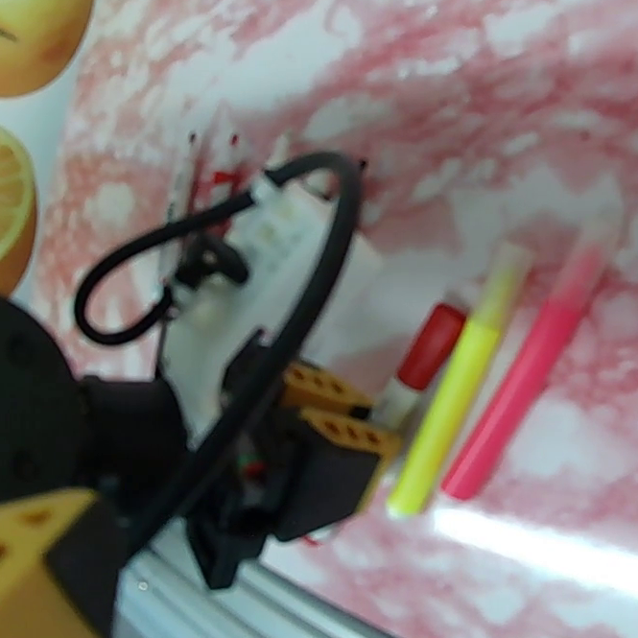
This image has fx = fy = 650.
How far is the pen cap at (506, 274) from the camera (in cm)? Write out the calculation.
Physical size ≈ 3.6 cm
Edge pixels: (486, 325), (519, 244)
Size in pixels = √((519 − 486)² + (325 − 244)²) = 87 px
Depth = focal length × physical size / size in pixels = 650 × 3.6 / 87 = 26.9 cm
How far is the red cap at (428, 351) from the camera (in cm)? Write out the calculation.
Physical size ≈ 4.0 cm
Edge pixels: (409, 388), (453, 307)
Size in pixels = √((453 − 409)² + (388 − 307)²) = 92 px
Depth = focal length × physical size / size in pixels = 650 × 4.0 / 92 = 28.3 cm
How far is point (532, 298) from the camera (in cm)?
25.8
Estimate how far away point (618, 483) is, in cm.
21.7
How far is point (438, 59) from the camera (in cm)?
31.6
